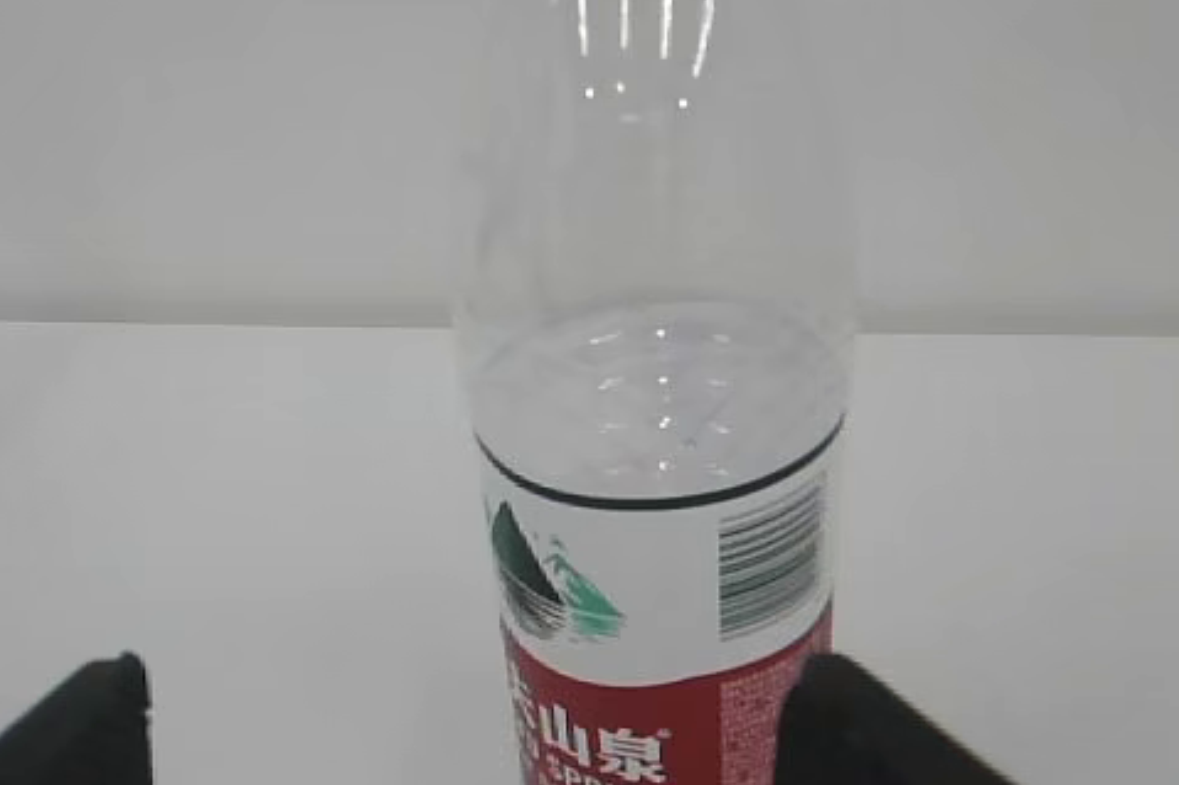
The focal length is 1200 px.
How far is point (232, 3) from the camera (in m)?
0.45
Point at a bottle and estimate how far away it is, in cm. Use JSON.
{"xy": [653, 326], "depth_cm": 17.5}
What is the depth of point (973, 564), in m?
0.35
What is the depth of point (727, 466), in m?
0.18
